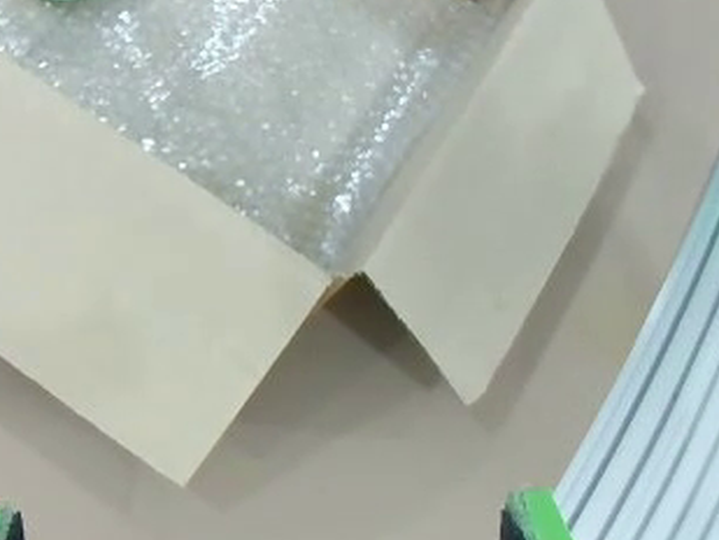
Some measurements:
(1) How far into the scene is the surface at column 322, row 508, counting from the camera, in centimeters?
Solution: Approximately 44.8 cm.
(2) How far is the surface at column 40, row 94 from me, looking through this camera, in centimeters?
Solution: Approximately 36.2 cm.
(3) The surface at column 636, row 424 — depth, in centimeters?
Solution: Looks like 67.2 cm.
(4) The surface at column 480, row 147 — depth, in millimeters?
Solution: I'd say 413 mm.
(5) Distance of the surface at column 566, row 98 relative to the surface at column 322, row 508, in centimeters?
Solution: Straight line: 26.4 cm.
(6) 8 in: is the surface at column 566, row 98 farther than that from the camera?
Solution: yep
